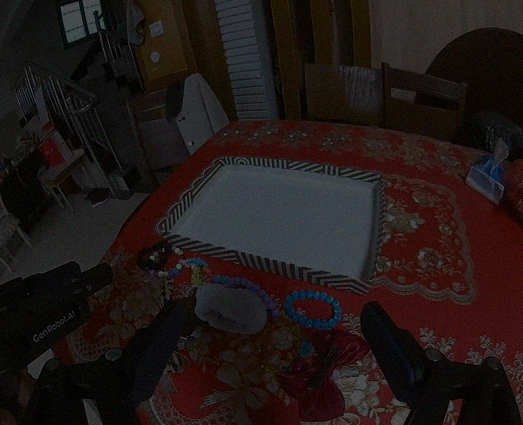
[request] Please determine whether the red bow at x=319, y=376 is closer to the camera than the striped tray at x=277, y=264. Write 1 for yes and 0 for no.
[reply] 1
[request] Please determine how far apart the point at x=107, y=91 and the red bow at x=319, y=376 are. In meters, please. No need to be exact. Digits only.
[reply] 3.93
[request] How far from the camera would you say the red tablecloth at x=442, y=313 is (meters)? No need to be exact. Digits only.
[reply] 0.23
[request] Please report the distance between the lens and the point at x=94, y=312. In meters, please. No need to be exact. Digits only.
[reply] 0.31
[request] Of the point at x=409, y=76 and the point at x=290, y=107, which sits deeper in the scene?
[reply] point at x=290, y=107
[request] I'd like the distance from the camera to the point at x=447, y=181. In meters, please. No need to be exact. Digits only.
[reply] 0.42
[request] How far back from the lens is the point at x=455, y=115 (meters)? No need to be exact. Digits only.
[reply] 0.73
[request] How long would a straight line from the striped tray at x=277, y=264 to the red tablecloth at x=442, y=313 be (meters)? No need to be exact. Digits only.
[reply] 0.24
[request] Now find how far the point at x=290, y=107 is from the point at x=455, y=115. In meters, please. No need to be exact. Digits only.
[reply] 0.80
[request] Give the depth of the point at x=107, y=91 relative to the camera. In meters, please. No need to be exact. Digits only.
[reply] 2.69
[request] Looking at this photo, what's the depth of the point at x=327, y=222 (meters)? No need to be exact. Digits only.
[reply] 0.38
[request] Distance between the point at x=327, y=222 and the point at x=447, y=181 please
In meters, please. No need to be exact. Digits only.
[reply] 0.33
